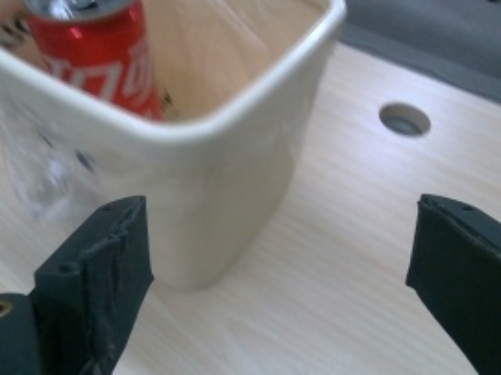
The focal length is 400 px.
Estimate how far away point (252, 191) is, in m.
0.225
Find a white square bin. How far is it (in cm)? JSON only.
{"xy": [244, 23], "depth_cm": 27.3}
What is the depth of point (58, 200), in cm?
19.8
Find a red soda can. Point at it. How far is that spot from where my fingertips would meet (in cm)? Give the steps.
Where the fingertips would meet: at (274, 221), depth ≈ 11.2 cm
Red soda can: at (84, 19), depth ≈ 18.0 cm
Forward = object depth − fingertip depth = 18.0 − 11.2 = 6.8 cm
Right of the fingertips ≈ -8.0 cm
Down from the fingertips ≈ -8.6 cm
Total distance = √(forward² + right² + down²) = √(6.8² + (-8.0)² + (-8.6)²) = 13.6 cm
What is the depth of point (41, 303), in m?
0.066
